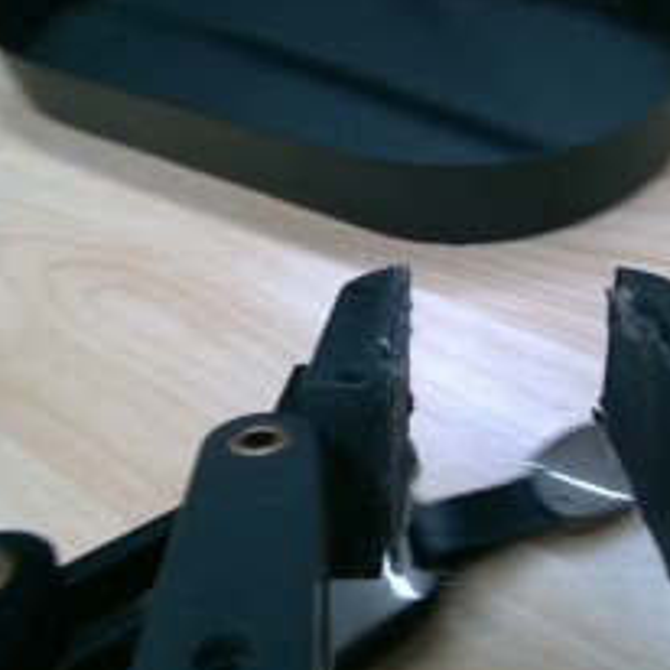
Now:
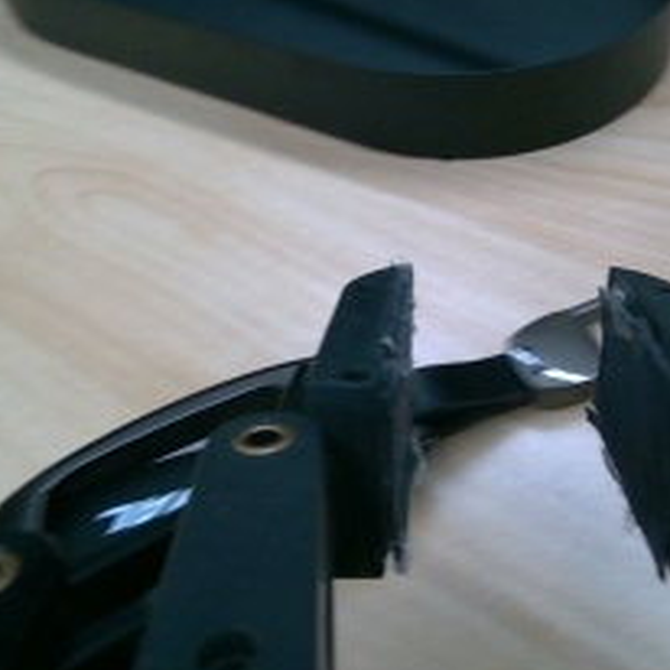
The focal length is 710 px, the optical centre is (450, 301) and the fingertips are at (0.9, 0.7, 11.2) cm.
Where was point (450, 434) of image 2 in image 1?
[468, 564]
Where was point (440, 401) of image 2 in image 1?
[460, 539]
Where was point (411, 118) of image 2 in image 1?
[423, 203]
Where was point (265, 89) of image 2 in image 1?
[272, 172]
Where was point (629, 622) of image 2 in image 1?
out of view
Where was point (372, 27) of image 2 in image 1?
[383, 96]
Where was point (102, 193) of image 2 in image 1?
[110, 288]
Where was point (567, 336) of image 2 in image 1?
[595, 451]
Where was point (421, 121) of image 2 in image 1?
[433, 206]
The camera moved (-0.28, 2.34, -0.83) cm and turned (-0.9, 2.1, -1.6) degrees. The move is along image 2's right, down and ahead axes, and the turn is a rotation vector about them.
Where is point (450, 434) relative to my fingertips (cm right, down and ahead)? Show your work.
Same point in image 1: (468, 564)
Lens distortion: small
Corrected for the turn = (468, 564) rotated by (0.9, -2.1, 1.6) degrees = (435, 551)
Disparity in y = 551 - 434 = 117 px
Pixels from centre = 551 - 301 = 250 px
Depth = (focal length × move down - pixels from centre × move ahead) / disparity = (710 × 2.34 - 250 × (-0.83)) / 117 = (1661.4 - (-207.5)) / 117 = 1868.9 / 117 = 16.0 cm
Right of the camera = (x - centre x) × depth / focal length = (450 - 450) × 16.0 / 710 = 0.0 cm
Down from the camera = (y - centre y) × depth / focal length = (434 - 301) × 16.0 / 710 = 3.0 cm
Offset = (right, down, depth) - fingertips = (0.0, 3.0, 16.0) - (0.9, 0.7, 11.2) = (-0.9, 2.3, 4.8) cm
Between the fingers? no
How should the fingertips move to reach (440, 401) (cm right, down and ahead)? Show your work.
Same point in image 1: (460, 539)
Lens distortion: small
Corrected for the turn = (460, 539) rotated by (0.9, -2.1, 1.6) degrees = (428, 527)
Disparity in y = 527 - 401 = 126 px
Pixels from centre = 527 - 301 = 226 px
Depth = (focal length × move down - pixels from centre × move ahead) / disparity = (710 × 2.34 - 226 × (-0.83)) / 126 = (1661.4 - (-187.58)) / 126 = 1848.98 / 126 = 14.7 cm
Right of the camera = (x - centre x) × depth / focal length = (440 - 450) × 14.7 / 710 = -0.2 cm
Down from the camera = (y - centre y) × depth / focal length = (401 - 301) × 14.7 / 710 = 2.1 cm
Offset = (right, down, depth) - fingertips = (-0.2, 2.1, 14.7) - (0.9, 0.7, 11.2) = (-1.1, 1.4, 3.5) cm
Between the fingers? no
